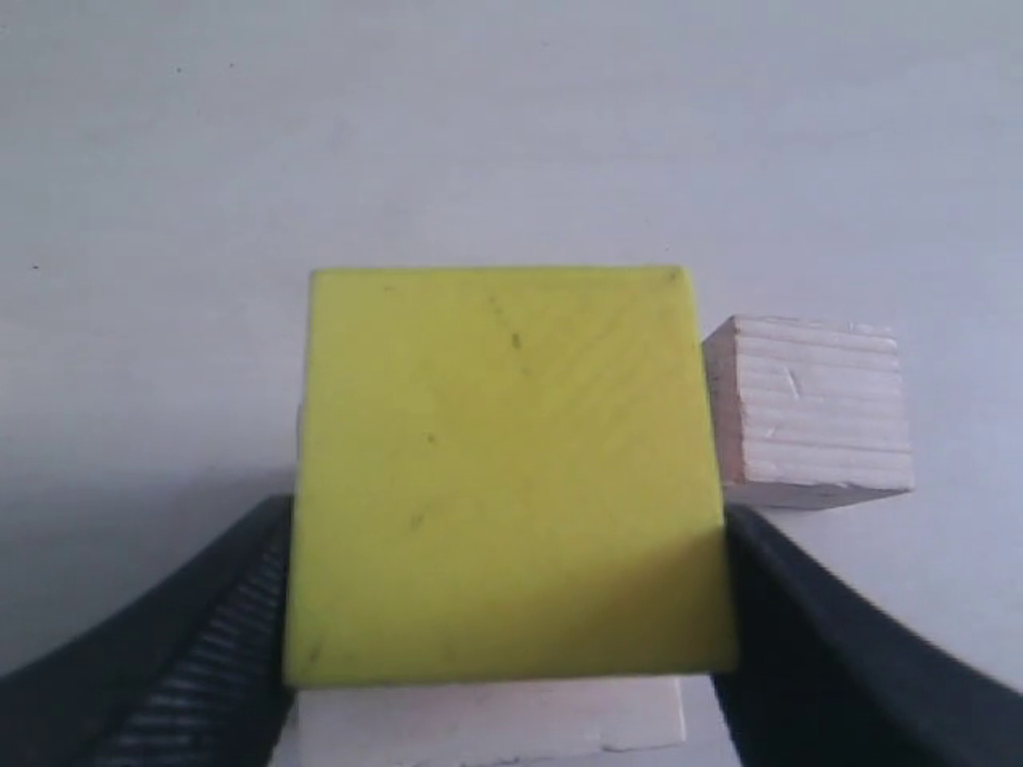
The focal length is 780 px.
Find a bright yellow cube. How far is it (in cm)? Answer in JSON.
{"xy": [502, 470], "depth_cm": 10.0}
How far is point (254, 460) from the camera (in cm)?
25.1
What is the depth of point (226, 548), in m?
0.094
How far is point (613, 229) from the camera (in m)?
0.290
